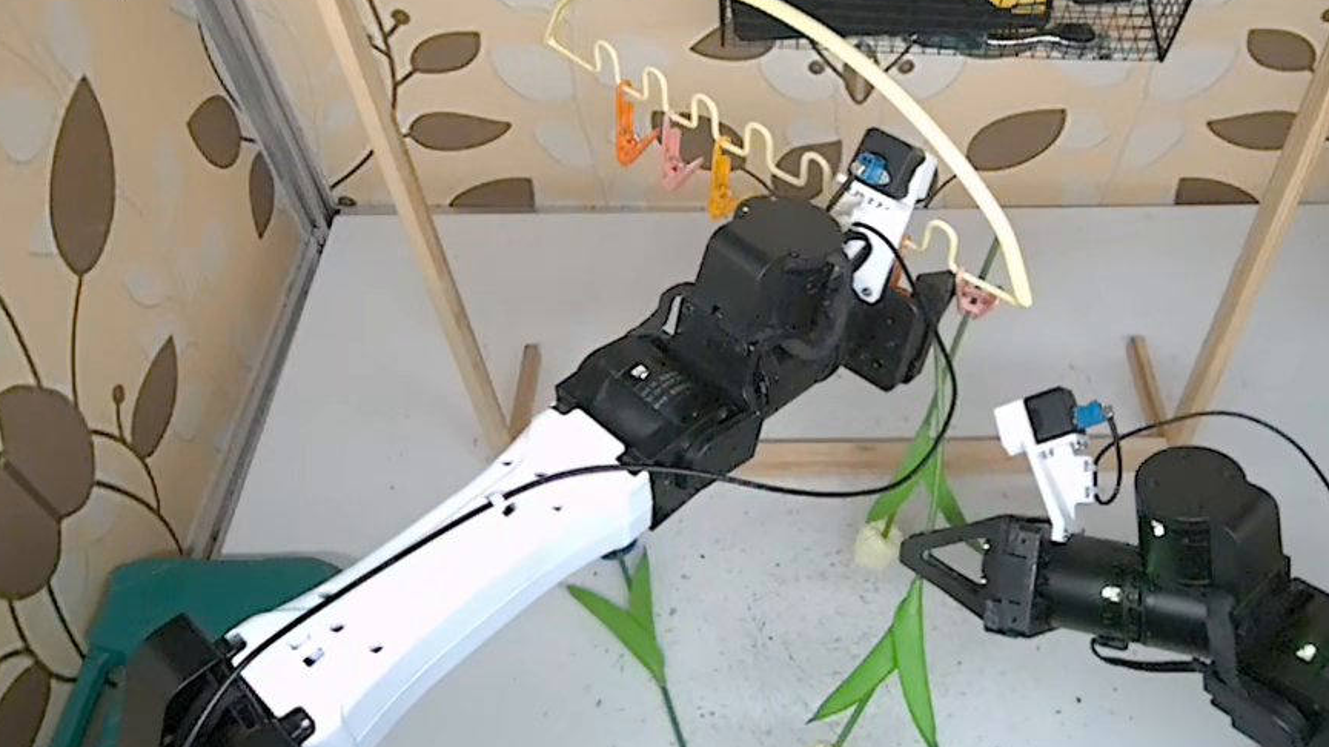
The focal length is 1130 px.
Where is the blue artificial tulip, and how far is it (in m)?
(633, 617), 0.925 m
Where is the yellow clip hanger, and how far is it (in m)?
(639, 100), 0.796 m
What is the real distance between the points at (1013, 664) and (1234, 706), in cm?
33.8
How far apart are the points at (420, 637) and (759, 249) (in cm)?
22.5
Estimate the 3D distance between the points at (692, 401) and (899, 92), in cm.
22.5
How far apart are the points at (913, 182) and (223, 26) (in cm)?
75.3
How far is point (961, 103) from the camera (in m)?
1.138
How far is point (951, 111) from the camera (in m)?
1.146
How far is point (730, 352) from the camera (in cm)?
56.0
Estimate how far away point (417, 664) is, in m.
0.457
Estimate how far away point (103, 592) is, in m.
0.900
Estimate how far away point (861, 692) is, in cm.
73.1
